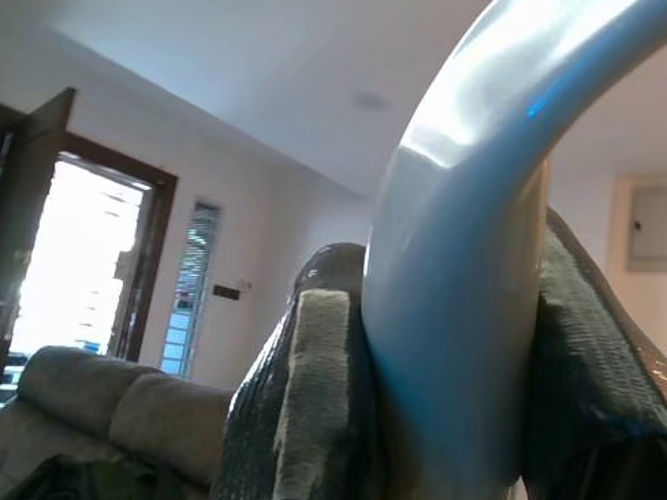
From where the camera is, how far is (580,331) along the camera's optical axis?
0.060 meters

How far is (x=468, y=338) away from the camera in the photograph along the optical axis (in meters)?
0.060

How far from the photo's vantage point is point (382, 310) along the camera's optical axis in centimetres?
6.3

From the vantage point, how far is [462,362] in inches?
2.42

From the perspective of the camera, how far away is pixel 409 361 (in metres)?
0.063

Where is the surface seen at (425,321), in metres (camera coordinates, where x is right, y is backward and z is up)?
(0.010, -0.060, -0.008)

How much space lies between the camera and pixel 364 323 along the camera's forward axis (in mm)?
68

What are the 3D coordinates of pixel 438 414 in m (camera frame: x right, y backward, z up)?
(0.013, -0.065, -0.020)

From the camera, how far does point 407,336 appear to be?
2.43 inches

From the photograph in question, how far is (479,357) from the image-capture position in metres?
0.061

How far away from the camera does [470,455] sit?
0.068 m

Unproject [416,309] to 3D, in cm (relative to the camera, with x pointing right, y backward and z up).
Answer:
(0.9, -6.0, -0.6)

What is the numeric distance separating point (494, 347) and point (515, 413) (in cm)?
1.1
